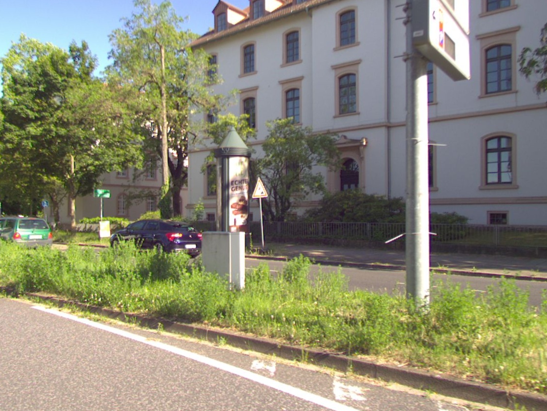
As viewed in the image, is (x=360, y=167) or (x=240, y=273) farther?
(x=360, y=167)

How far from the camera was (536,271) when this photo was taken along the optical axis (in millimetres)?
14657

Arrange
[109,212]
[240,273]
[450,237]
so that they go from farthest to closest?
[109,212], [450,237], [240,273]

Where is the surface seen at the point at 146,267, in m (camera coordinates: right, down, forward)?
(-2.70, 1.27, 10.07)

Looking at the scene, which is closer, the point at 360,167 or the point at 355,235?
the point at 355,235

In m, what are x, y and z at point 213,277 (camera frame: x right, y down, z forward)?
(-0.88, 1.01, 7.04)

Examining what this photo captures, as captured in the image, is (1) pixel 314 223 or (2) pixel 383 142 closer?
(1) pixel 314 223

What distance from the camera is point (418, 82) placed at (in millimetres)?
5553

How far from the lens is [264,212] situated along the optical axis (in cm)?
2552

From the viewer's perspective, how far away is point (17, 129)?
29834mm

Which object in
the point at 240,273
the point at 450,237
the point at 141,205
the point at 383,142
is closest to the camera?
the point at 240,273

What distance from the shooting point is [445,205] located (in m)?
25.0

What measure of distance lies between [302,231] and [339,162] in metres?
5.67

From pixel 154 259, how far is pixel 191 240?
317 inches

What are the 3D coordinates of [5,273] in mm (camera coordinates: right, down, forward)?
(-5156, 1281, 8864)

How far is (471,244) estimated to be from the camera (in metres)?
19.8

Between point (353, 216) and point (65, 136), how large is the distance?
56.5ft

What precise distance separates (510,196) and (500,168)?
22.1 ft

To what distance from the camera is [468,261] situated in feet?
56.0

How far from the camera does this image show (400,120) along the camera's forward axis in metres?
26.5

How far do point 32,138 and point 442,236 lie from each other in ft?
75.2

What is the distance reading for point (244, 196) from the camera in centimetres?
2142

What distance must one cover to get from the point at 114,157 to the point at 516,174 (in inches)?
924
